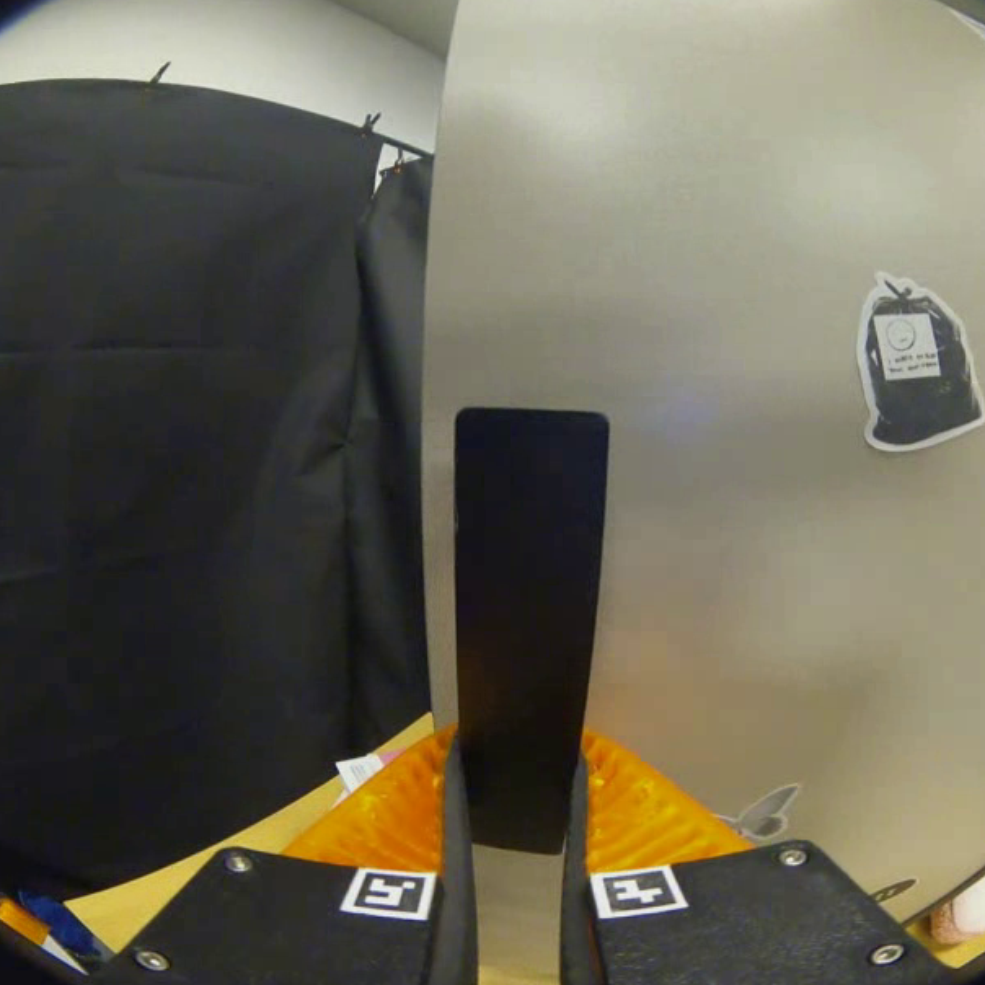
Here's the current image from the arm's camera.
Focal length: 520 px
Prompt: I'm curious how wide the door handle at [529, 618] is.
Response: approximately 3.3cm

